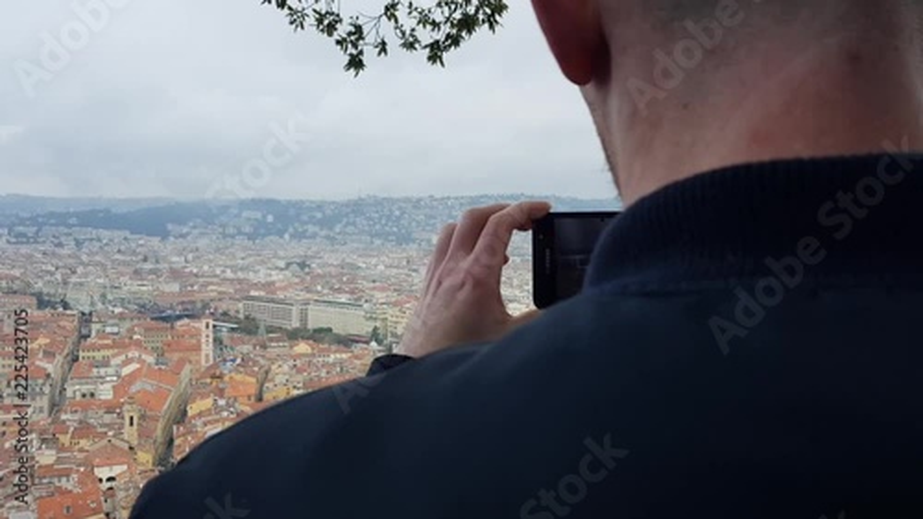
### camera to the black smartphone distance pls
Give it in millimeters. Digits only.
1059

